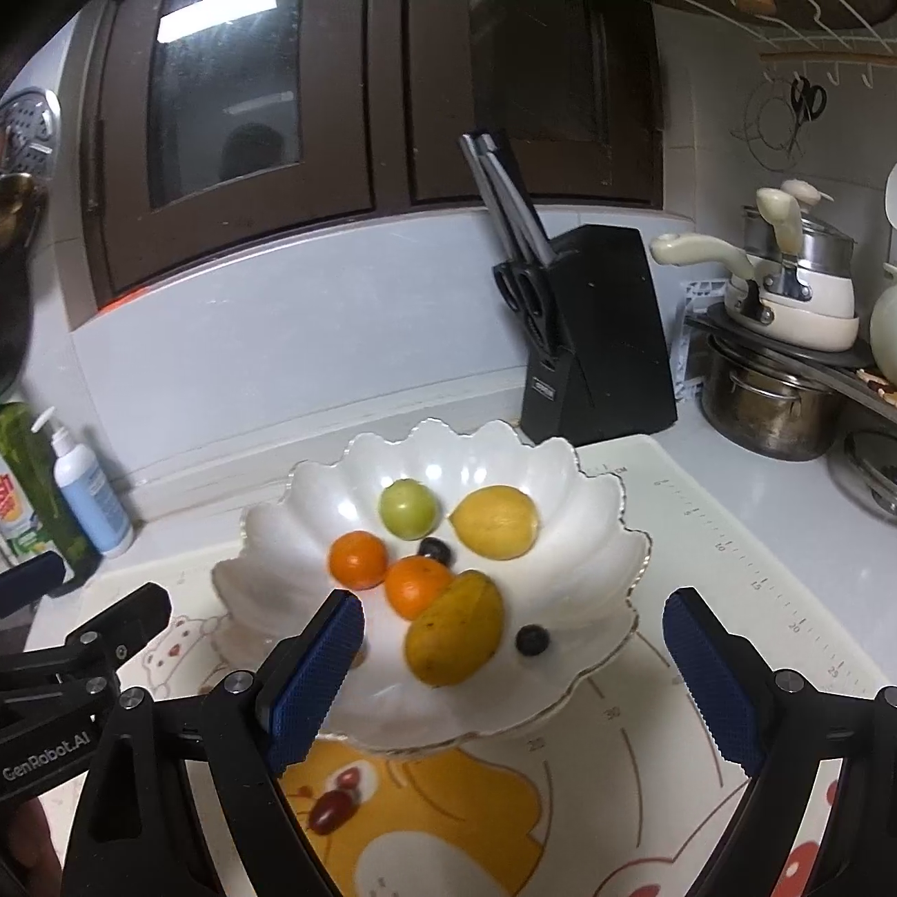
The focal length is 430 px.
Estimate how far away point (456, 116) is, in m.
0.36
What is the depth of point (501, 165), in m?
0.26
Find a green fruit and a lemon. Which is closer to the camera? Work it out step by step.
Green fruit: at (408, 506), depth ≈ 32.3 cm
Lemon: at (497, 524), depth ≈ 29.4 cm
Comparison: 29.4 < 32.3
Closer to the camera: lemon
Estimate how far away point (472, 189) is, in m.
0.42
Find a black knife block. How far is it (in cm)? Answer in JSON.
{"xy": [604, 381], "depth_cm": 40.6}
